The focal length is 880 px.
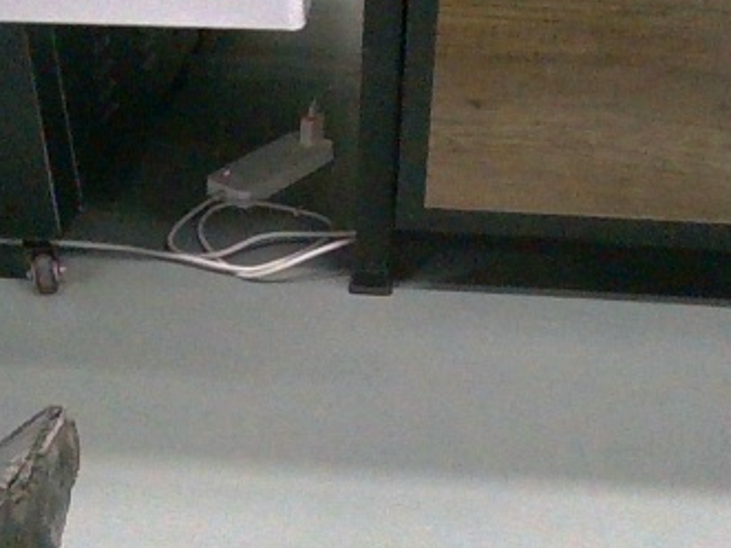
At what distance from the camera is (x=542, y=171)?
971 millimetres

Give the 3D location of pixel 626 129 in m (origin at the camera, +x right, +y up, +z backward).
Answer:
(0.277, 0.154, -0.940)

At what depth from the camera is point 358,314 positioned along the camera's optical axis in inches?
41.48

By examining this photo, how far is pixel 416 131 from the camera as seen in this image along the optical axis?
0.953 metres

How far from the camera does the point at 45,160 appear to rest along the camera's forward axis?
1.014 meters

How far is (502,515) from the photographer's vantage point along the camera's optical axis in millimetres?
814

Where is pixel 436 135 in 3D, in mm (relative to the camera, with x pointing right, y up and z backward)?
(76, 149, -952)

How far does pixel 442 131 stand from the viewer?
94.8cm

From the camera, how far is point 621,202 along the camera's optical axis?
0.991m

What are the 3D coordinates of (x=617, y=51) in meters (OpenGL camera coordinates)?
(0.255, 0.226, -0.895)

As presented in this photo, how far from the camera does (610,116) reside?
36.71 inches

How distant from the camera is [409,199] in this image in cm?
99.6
